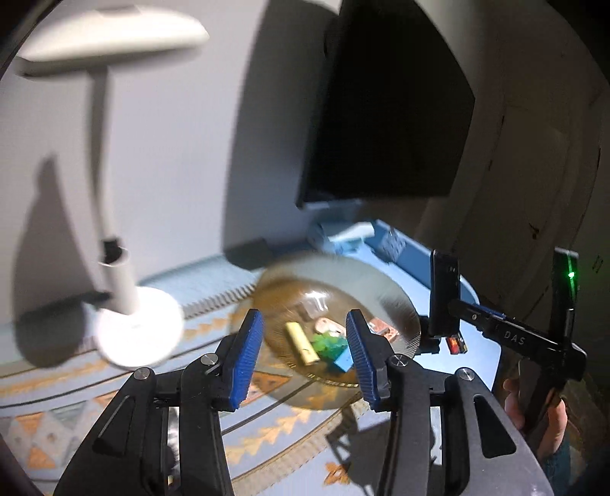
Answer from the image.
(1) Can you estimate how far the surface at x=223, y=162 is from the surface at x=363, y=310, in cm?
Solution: roughly 37.0 centimeters
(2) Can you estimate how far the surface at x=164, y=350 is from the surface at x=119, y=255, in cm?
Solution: roughly 14.3 centimeters
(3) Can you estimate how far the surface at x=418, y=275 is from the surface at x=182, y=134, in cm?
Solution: roughly 61.0 centimeters
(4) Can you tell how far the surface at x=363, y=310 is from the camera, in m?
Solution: roughly 0.435 meters
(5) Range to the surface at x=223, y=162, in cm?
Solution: roughly 35.2 centimeters
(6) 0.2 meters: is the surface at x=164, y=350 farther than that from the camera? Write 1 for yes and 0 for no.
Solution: 1
